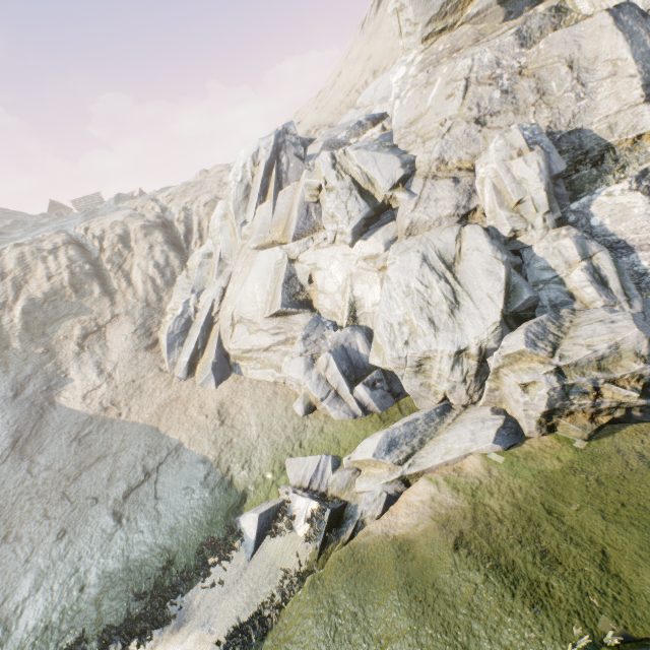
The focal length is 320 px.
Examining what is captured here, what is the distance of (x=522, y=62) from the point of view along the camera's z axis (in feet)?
44.3

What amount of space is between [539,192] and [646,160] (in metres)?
3.18

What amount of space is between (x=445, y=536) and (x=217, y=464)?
28.9ft

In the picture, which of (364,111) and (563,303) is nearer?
(563,303)

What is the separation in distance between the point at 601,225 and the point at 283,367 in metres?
12.9

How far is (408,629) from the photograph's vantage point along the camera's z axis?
5.80 meters

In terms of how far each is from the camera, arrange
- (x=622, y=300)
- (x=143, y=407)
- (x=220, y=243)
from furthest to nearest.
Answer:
(x=220, y=243) > (x=143, y=407) > (x=622, y=300)

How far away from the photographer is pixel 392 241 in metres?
14.6

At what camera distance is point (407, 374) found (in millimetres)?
11367

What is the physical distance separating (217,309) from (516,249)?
15.7m

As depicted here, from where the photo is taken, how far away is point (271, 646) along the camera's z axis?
274 inches

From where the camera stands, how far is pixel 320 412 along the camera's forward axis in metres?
13.1

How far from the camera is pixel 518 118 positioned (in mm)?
12930

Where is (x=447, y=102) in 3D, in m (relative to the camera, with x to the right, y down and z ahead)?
(5.53, -10.07, 14.69)

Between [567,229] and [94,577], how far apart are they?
61.6ft

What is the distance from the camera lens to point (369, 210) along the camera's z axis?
48.8ft

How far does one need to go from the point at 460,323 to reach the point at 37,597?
1601 cm

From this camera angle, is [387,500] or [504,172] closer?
[387,500]

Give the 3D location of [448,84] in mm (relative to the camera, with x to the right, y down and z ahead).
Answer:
(5704, -11103, 15023)

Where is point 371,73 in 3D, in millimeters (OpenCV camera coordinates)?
(6007, -32678, 42250)

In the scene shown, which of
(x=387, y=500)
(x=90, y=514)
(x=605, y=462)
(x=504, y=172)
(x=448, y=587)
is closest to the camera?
(x=448, y=587)

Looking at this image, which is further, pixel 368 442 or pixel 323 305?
pixel 323 305

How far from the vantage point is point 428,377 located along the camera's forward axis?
11141 mm
